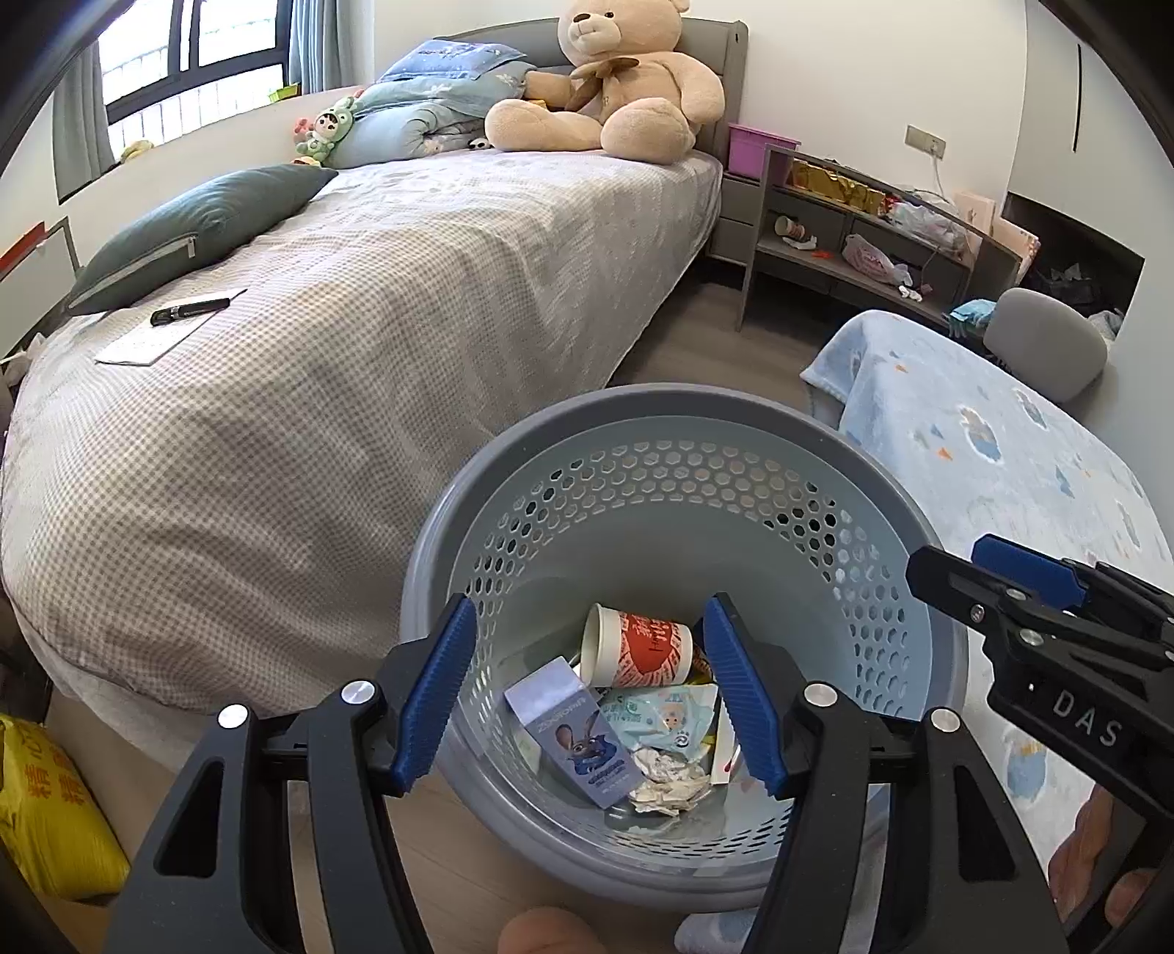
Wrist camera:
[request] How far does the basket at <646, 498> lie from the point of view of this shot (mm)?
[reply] About 310 millimeters
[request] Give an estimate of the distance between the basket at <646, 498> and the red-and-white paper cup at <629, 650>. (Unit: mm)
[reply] About 116 millimeters
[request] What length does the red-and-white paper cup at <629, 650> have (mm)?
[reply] About 90 millimeters
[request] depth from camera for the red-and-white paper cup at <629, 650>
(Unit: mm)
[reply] About 329 millimeters
